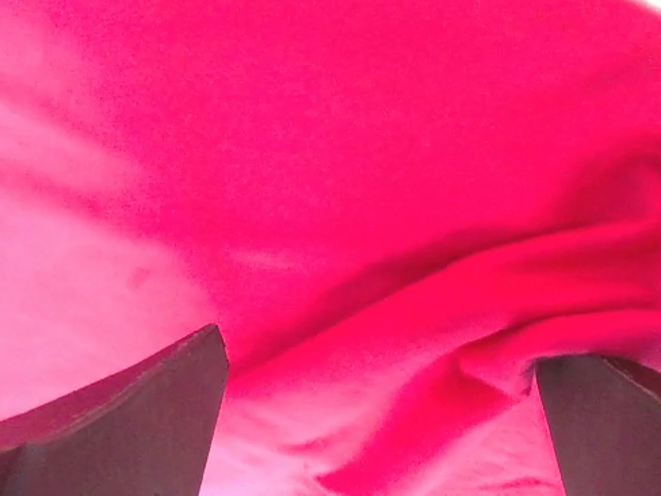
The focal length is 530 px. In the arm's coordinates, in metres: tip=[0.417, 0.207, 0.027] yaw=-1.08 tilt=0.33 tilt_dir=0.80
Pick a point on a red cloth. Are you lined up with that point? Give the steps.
Red cloth: at (425, 161)
Spot straight below the gripper: (380, 330)
Gap right in the picture: about 0.011 m
Gap up in the picture: about 0.044 m
Picture right, in the arm's axes = (cos(yaw), sin(yaw)) = (cos(-1.08), sin(-1.08)) = (0.471, -0.882)
Picture up, in the arm's axes = (-sin(yaw), cos(yaw)) = (0.882, 0.471)
Move = gap right * picture right + gap up * picture up = 0.011 * (0.471, -0.882) + 0.044 * (0.882, 0.471) = (0.044, 0.011) m
Target = tip + move = (0.417, 0.207) + (0.044, 0.011) = (0.461, 0.218) m
Length of the move = sqrt(0.044^2 + 0.011^2) = 0.045 m
Lined up (within 0.02 m)? 0.045 >= 0.02, so no
